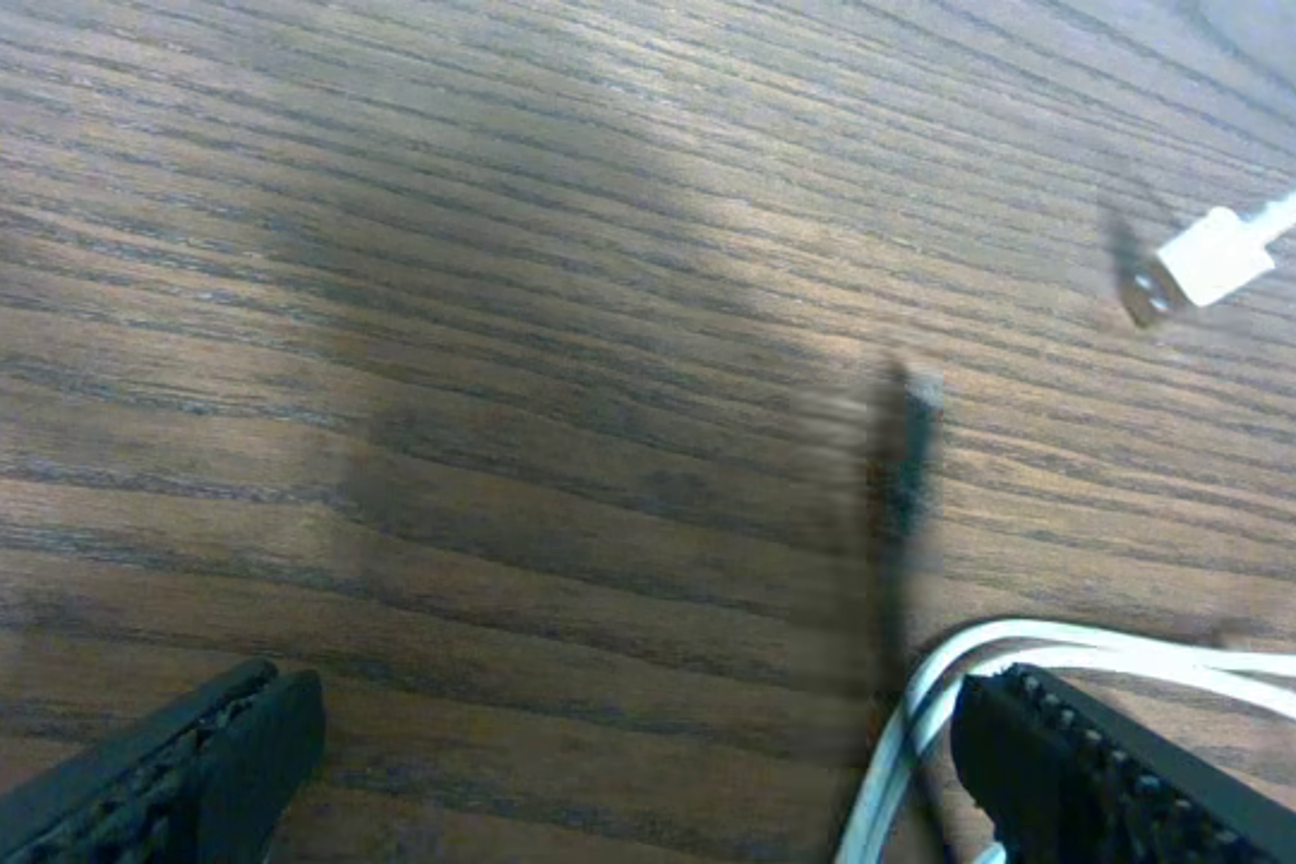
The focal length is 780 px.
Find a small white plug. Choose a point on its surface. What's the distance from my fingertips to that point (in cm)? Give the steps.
Where the fingertips would meet: pixel (633, 709), depth ≈ 9.5 cm
Small white plug: pixel (1215, 260), depth ≈ 18.3 cm
Forward = object depth − fingertip depth = 18.3 − 9.5 = 8.8 cm
Right of the fingertips ≈ 13.7 cm
Down from the fingertips ≈ -7.5 cm
Straight-line distance = √(forward² + right² + down²) = √(8.8² + 13.7² + (-7.5)²) = 17.9 cm
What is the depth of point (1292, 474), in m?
0.178
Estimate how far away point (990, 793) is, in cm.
8.3
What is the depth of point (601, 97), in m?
0.151
